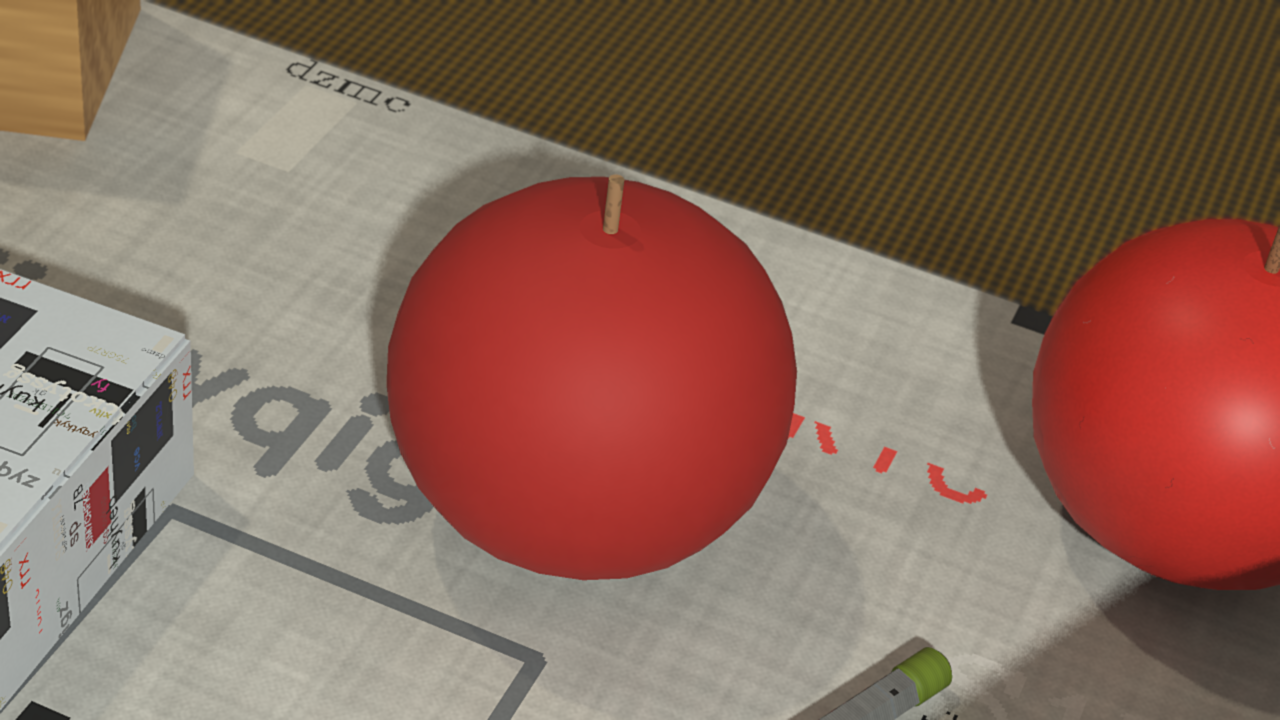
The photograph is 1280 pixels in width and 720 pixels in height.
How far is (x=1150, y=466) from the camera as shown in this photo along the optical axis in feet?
1.272

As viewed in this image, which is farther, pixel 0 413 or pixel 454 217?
pixel 454 217

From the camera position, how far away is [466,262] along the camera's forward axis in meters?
0.378

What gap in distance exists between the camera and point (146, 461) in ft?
1.294

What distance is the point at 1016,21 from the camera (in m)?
1.856

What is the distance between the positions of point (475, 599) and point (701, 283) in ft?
0.233

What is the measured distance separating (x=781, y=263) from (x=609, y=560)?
0.388 feet

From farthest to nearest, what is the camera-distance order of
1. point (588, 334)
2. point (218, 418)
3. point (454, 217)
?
1. point (454, 217)
2. point (218, 418)
3. point (588, 334)

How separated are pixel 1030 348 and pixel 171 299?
17.1 centimetres

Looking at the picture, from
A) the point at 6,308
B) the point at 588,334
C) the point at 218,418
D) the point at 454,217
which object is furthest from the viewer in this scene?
the point at 454,217

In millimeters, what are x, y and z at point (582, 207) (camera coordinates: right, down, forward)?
(-9, -25, 382)

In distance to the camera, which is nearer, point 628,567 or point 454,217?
point 628,567

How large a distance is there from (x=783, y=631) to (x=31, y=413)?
13.2 centimetres

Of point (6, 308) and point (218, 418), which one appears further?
point (218, 418)

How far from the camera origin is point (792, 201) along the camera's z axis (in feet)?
5.384

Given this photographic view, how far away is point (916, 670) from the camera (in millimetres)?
389

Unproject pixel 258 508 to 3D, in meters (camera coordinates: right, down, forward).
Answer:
(-0.068, 0.026, 0.412)

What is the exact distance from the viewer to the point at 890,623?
40.7 cm

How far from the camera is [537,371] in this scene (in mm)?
365

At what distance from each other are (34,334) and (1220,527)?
0.663 feet

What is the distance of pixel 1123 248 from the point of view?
411 millimetres

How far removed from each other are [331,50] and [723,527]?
4.527 feet

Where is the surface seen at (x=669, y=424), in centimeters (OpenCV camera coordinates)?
(0.5, 1.0, 36.7)
